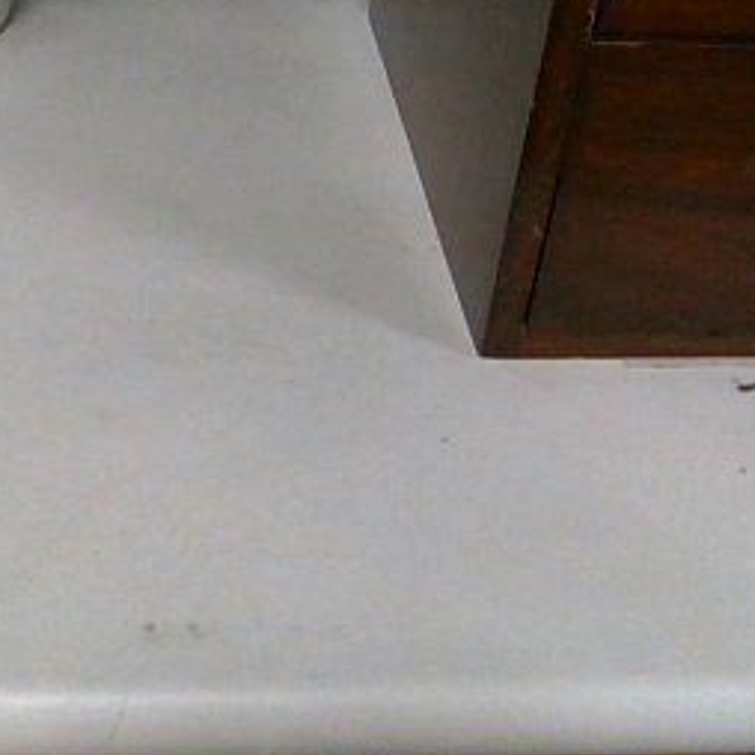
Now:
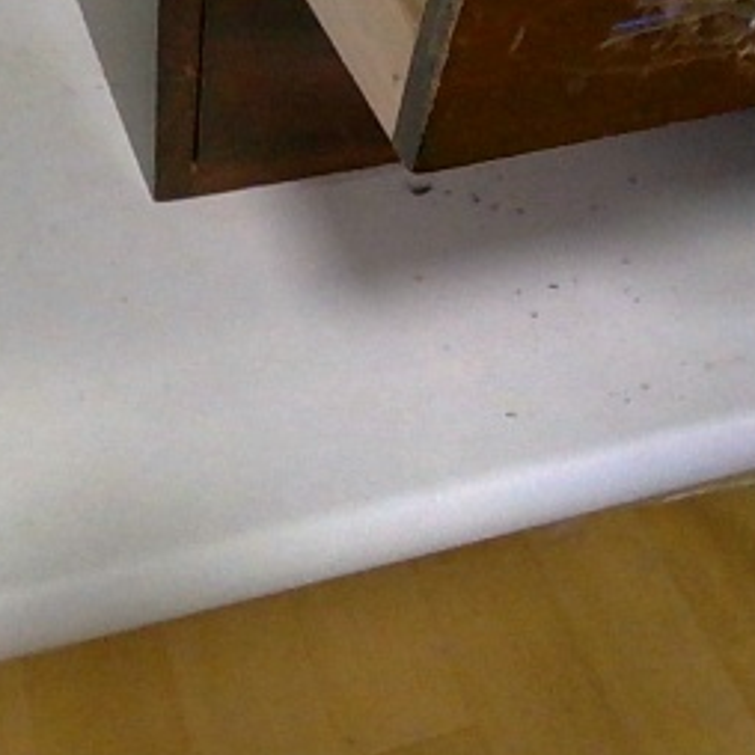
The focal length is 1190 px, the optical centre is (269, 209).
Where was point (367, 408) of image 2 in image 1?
[681, 586]
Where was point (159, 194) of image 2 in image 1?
[485, 350]
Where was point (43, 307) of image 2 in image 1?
[367, 434]
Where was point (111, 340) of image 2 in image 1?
[430, 475]
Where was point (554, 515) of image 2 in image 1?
out of view
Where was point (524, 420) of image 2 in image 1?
out of view
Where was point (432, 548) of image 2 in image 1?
[742, 744]
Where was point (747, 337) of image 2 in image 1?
out of view
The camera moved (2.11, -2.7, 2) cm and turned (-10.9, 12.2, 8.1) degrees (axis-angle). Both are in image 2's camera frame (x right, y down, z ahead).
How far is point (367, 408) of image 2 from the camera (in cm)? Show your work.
Match in image 1: (681, 586)
Lens distortion: small
Without the rotation = (681, 586) rotated by (10.9, -12.2, -8.1) degrees = (433, 297)
Disparity in y = 297 - 408 = -111 px
Pixels from centre = 297 - 209 = 88 px
Depth = (focal length · move down - pixels from centre · move ahead) / disparity = (1190 · (-2.7) - 88 · 2) / (-111) = (-3213 - 176) / (-111) = -3389 / (-111) = 30.5 cm
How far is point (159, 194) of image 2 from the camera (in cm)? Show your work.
Match in image 1: (485, 350)
Lens distortion: small
Without the rotation = (485, 350) rotated by (10.9, -12.2, -8.1) degrees = (231, 109)
Disparity in y = 109 - 194 = -85 px
Pixels from centre = 109 - 209 = -100 px
Depth = (focal length · move down - pixels from centre · move ahead) / disparity = (1190 · (-2.7) - (-100) · 2) / (-85) = (-3213 - (-200)) / (-85) = -3013 / (-85) = 35.4 cm
